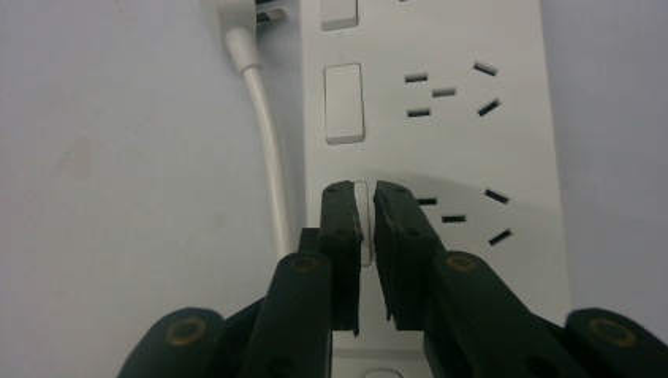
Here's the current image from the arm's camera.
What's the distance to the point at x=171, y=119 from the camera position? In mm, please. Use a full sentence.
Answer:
The point at x=171, y=119 lies at roughly 172 millimetres from the camera.
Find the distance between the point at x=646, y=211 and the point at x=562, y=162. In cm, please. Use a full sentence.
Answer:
A straight line from the point at x=646, y=211 to the point at x=562, y=162 would be 3.4 centimetres long.
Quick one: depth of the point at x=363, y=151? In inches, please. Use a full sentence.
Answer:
Relative to the camera, the point at x=363, y=151 sits at a depth of 4.9 inches.
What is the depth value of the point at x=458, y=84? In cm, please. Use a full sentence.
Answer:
The point at x=458, y=84 appears at a camera distance of 12.0 centimetres.
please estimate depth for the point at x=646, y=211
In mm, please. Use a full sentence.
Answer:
In this image, the depth of the point at x=646, y=211 is roughly 128 millimetres.
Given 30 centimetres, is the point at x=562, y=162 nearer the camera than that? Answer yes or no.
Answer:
yes
